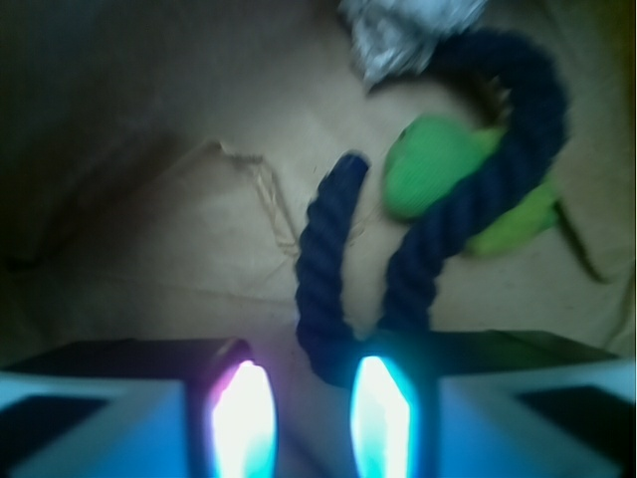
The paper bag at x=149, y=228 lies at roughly 13.4 centimetres from the camera.
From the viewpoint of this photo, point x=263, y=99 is 13.5 centimetres away.
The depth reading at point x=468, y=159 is 11.0 centimetres.
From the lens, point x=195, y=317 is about 13.2 centimetres away.
